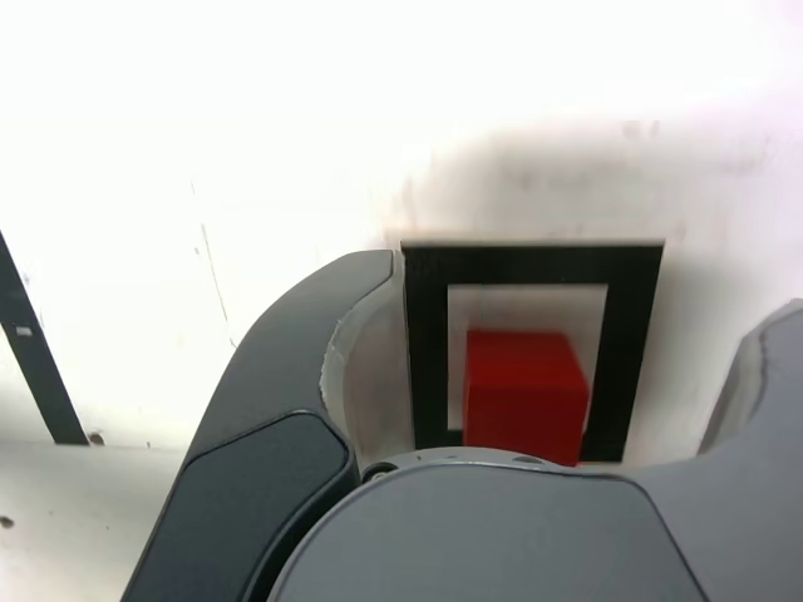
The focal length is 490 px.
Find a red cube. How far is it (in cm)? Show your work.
Pixel: (525, 398)
Opposite edges: (465, 392), (588, 400)
Size in pixels = sqrt((588 - 465)^2 + (400 - 392)^2) = 123 px
Real size: about 4.1 cm
Depth = focal length * real size / size in pixels = 490 * 4.1 / 123 = 16.3 cm
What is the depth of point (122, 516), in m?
0.275
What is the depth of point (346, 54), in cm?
16.3
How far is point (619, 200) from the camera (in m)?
0.173
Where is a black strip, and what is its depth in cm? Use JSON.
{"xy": [18, 316], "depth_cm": 22.3}
